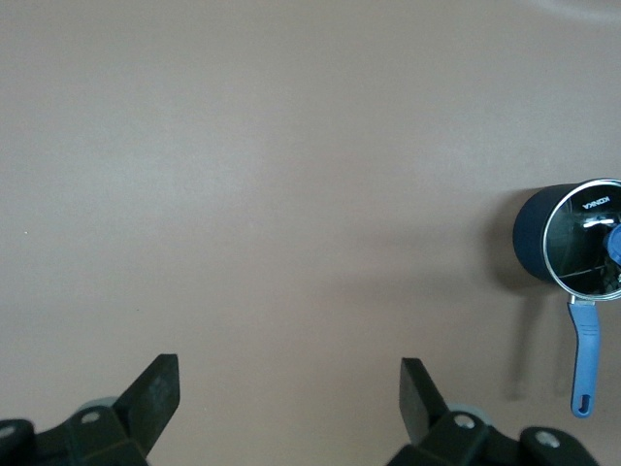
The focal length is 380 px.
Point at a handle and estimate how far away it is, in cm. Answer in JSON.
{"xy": [583, 311], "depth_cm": 54.3}
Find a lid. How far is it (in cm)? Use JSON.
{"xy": [580, 235], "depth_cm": 57.4}
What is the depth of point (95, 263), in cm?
59.0
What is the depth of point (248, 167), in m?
0.583
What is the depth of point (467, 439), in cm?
9.7
